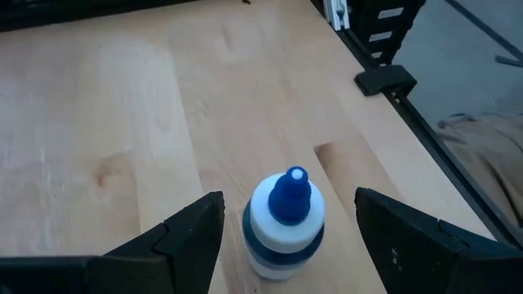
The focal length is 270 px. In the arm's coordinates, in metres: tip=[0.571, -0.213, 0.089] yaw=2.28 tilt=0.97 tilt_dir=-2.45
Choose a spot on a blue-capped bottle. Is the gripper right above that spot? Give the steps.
Blue-capped bottle: pixel (283, 212)
Going straight down, the gripper lands at: (276, 244)
Gap right in the image: about -0.004 m
Gap up in the image: about -0.015 m (measured parallel to the ground, though from here the point appears above the landing spot)
Image right, in the arm's axes = (cos(yaw), sin(yaw)) = (cos(2.28), sin(2.28)) = (-0.651, 0.759)
Image up, in the arm's axes = (-sin(yaw), cos(yaw)) = (-0.759, -0.651)
Move = gap right * image right + gap up * image up = -0.004 * (-0.651, 0.759) + (-0.015) * (-0.759, -0.651) = (0.014, 0.007) m
New position = tip + move = (0.571, -0.213) + (0.014, 0.007) = (0.585, -0.206) m
Distance to move = sqrt(0.014^2 + 0.007^2) = 0.016 m
Lined up (within 0.02 m)? 0.016 < 0.02, so yes
